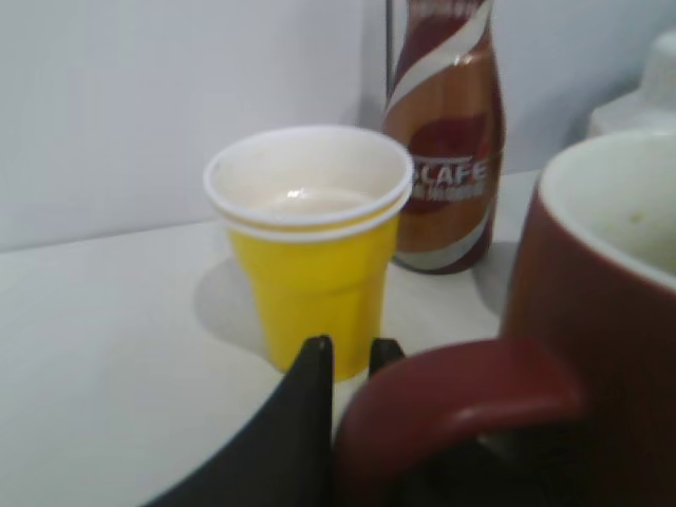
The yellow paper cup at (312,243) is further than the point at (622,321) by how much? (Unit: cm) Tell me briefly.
That's about 8.6 cm.
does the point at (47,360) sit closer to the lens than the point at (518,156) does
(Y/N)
Y
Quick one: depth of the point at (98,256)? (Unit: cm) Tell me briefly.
Roughly 28.4 cm.
